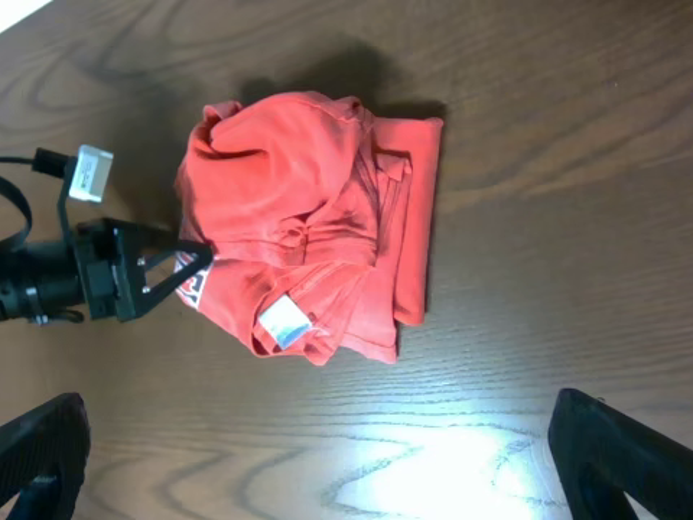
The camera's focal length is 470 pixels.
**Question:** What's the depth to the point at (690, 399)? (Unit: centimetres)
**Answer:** I'd say 32.7 cm.

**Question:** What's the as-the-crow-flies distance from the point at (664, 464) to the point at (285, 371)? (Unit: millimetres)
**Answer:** roughly 384 mm

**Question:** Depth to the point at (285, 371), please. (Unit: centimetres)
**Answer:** Somewhere near 43.1 cm.

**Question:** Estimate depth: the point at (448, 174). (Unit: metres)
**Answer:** It's roughly 0.376 m from the lens.

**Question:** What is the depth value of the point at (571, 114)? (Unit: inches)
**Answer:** That's 13.6 in.

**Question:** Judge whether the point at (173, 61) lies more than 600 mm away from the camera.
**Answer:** no

